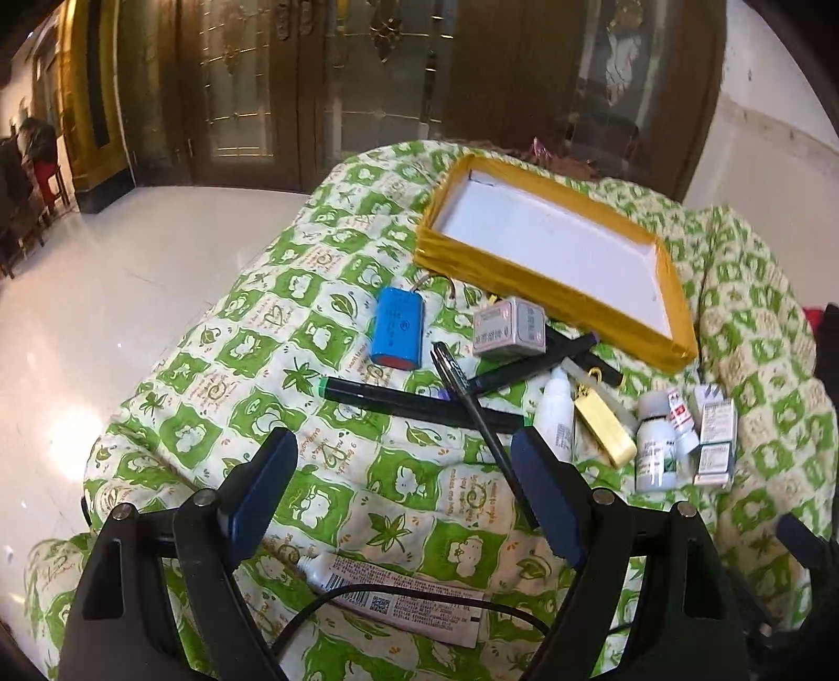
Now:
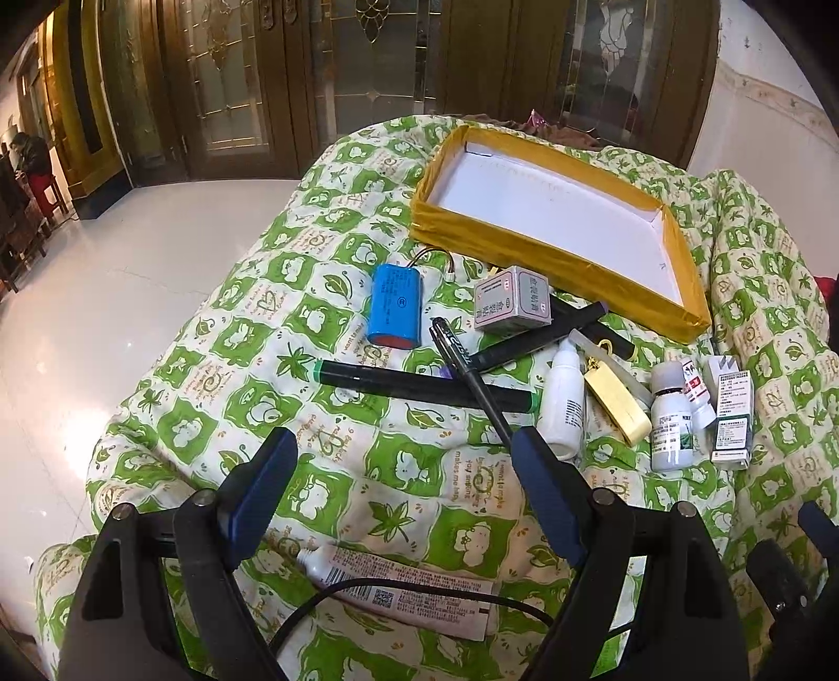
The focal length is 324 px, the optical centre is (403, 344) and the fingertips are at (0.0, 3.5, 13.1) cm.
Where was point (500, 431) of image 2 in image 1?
[494, 451]
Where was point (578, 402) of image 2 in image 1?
[567, 426]
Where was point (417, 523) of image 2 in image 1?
[413, 535]
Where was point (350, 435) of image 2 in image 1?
[353, 449]
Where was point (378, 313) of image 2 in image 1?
[381, 334]
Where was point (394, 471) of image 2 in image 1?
[393, 485]
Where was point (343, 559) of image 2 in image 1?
[343, 567]
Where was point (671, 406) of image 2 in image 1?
[656, 432]
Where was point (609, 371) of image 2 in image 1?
[597, 398]
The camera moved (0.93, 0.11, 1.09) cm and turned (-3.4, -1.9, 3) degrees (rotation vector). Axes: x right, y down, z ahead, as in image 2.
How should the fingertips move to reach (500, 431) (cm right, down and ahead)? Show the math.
In image 1: (494, 451)
Lens distortion: small
With the camera's turn undone = (494, 451) rotated by (3.4, 1.9, -3) degrees = (509, 426)
Shift in x = 509 - 500 = 9 px, too small to triangulate
Depth ≈ 17.8 cm
Right of the camera ≈ 5.6 cm
Down from the camera ≈ 5.1 cm
Offset = (right, down, depth) - fingertips = (5.6, 5.1, 17.8) - (0.0, 3.5, 13.1) = (5.6, 1.6, 4.7) cm
Between the fingers? no
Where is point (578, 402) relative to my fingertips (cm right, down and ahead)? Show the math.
In image 1: (567, 426)
Lens distortion: too large to triangulate
Depth ≈ 18.1 cm
Right of the camera ≈ 11.0 cm
Down from the camera ≈ 3.7 cm
Offset = (right, down, depth) - fingertips = (11.0, 3.7, 18.1) - (0.0, 3.5, 13.1) = (11.0, 0.2, 5.0) cm
Between the fingers? no
